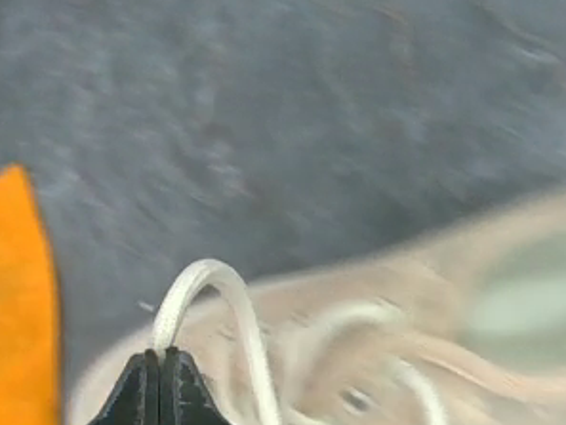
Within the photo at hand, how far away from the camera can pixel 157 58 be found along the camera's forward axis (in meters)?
0.34

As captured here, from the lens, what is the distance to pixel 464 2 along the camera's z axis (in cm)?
29.7

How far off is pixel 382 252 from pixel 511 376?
0.323 feet

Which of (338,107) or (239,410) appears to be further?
(338,107)

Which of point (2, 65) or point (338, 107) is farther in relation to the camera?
point (2, 65)

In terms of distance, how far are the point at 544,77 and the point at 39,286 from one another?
0.23 metres

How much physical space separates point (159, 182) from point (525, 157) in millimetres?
151

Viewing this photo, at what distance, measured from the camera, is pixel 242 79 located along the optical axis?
326 millimetres

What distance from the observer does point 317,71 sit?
0.32 m

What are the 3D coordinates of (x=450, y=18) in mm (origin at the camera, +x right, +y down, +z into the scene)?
(61, -72, 298)

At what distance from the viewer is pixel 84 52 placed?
0.36 meters

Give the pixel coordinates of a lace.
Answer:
(208, 271)

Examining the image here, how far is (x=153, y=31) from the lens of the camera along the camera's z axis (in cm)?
34.7

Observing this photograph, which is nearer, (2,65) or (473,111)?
(473,111)

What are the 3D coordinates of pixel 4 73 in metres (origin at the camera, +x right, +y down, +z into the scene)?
(-0.144, -0.073, 0.378)

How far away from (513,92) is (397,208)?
57 mm

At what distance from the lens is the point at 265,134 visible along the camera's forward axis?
31.9 centimetres

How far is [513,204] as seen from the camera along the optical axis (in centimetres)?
28.1
